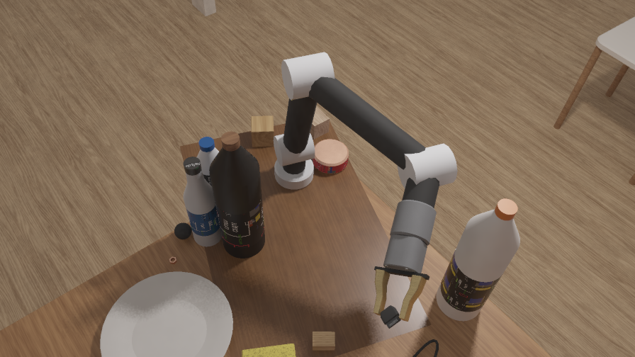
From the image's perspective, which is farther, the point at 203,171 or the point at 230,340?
the point at 203,171

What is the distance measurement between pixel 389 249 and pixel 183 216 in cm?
131.3

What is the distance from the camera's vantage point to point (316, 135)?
130.3 cm

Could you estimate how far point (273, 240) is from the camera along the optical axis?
1119 mm

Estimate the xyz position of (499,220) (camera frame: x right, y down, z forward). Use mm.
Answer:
(279, 64, 812)

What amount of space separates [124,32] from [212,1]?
470 mm

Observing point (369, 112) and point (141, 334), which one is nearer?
point (369, 112)

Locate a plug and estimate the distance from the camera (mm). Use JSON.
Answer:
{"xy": [390, 316], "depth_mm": 790}

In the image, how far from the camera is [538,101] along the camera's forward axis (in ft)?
8.042

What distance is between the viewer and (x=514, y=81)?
253.5 centimetres

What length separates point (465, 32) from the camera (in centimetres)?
277.5

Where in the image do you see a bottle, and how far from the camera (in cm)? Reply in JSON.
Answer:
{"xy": [479, 261], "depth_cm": 85.9}

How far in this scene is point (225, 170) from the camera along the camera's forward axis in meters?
0.898

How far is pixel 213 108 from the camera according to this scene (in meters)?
2.351

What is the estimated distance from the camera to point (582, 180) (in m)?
2.158

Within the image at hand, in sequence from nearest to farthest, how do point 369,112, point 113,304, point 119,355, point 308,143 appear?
point 369,112, point 119,355, point 113,304, point 308,143

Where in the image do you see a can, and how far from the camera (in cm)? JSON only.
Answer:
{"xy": [330, 156], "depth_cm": 122.7}

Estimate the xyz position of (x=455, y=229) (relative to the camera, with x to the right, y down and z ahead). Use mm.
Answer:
(515, 189, 1986)

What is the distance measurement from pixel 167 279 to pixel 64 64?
1879 mm

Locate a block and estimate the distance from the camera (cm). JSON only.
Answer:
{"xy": [323, 341], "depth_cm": 96.5}

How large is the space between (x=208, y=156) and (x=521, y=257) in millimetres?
1323
